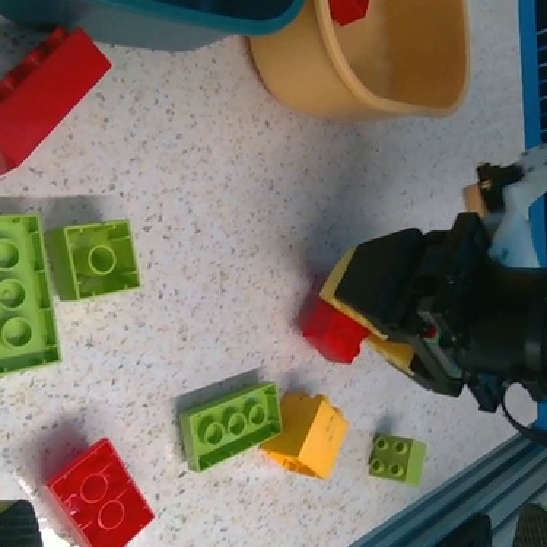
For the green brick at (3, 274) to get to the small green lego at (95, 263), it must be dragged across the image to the right.
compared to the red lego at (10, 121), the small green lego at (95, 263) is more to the right in this shot.
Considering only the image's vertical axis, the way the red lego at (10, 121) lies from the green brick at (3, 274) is up.
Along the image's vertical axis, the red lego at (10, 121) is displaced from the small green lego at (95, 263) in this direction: up.
